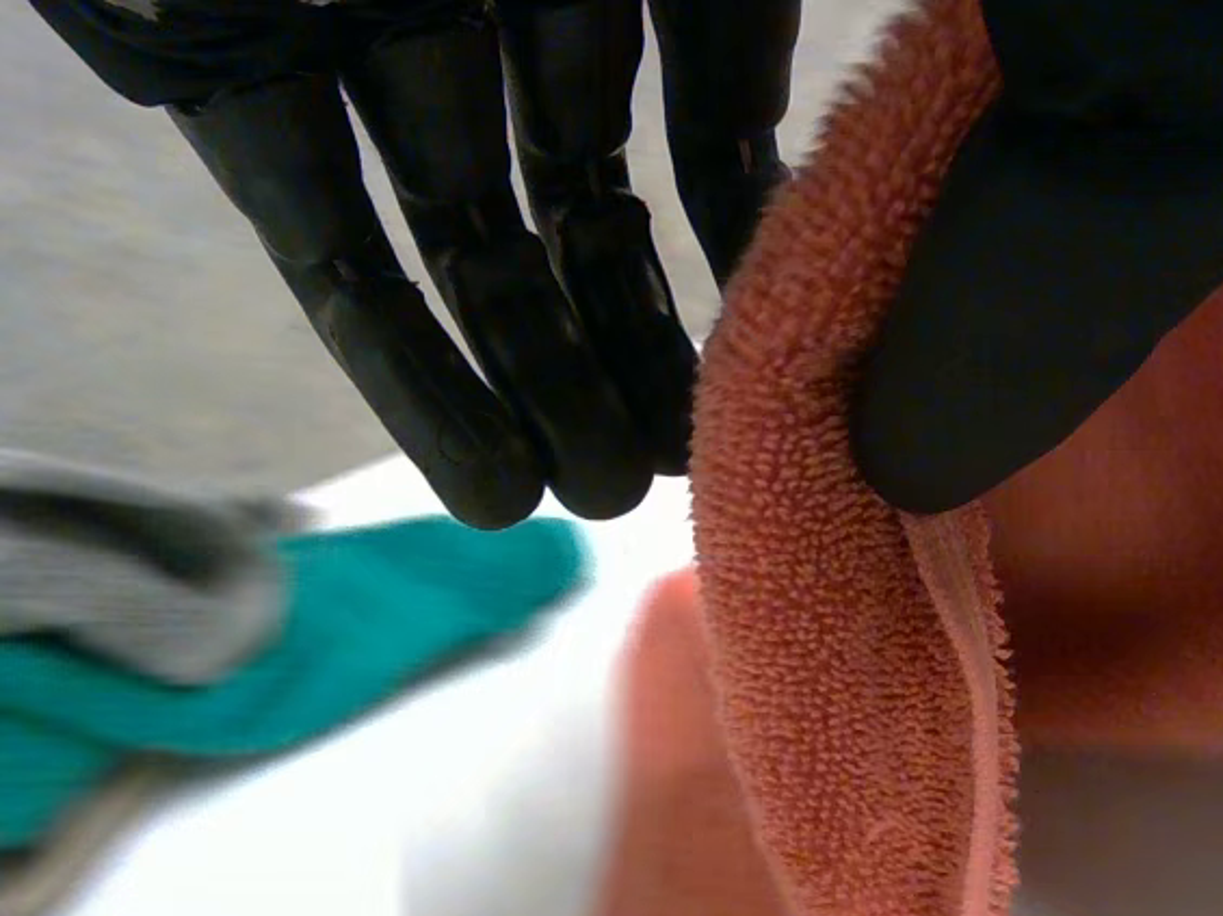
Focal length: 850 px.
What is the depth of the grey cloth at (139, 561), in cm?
25.8
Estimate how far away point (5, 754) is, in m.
0.229
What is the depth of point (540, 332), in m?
0.121
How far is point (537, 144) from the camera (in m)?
0.128
